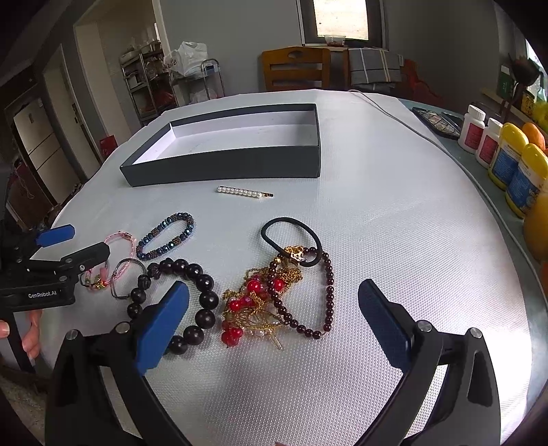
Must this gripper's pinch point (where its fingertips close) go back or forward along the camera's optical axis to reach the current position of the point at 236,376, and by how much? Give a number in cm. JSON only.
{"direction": "back", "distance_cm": 2.0}

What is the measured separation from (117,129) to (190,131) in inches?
88.40

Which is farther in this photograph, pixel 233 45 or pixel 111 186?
pixel 233 45

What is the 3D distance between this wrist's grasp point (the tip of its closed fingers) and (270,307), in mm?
18

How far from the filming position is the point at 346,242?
169 millimetres

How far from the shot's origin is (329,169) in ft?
0.793

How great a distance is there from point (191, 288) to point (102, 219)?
0.704ft

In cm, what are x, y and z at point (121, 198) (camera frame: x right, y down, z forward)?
(-23.7, -4.1, 27.0)

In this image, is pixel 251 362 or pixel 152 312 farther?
pixel 251 362

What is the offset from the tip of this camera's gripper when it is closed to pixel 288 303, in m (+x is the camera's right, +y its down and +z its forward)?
(0.011, 0.018, 0.012)

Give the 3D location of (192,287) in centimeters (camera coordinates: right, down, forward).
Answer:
(-6.4, 5.1, 15.7)

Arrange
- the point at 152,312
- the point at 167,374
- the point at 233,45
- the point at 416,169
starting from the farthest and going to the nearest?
the point at 233,45
the point at 416,169
the point at 167,374
the point at 152,312

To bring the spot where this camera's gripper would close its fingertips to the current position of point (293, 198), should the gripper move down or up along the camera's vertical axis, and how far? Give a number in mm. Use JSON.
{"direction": "up", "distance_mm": 64}

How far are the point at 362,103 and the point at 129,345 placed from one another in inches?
22.48

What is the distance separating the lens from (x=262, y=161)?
0.224 meters

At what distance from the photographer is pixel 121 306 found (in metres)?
0.148

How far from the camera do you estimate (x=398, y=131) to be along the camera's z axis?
306 millimetres

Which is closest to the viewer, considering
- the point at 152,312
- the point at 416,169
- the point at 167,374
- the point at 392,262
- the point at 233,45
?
the point at 152,312

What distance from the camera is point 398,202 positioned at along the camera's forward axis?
192 millimetres

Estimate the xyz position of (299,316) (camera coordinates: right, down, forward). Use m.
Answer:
(0.019, 0.062, 0.134)

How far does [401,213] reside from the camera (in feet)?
0.596

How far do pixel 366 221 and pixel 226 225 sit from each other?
0.132 meters

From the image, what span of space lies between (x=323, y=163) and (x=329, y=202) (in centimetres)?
7.4

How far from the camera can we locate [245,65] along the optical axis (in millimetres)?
1043

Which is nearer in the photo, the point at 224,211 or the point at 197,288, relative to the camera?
the point at 197,288

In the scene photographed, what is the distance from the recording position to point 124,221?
23.0cm

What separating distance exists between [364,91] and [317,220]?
1.108 m
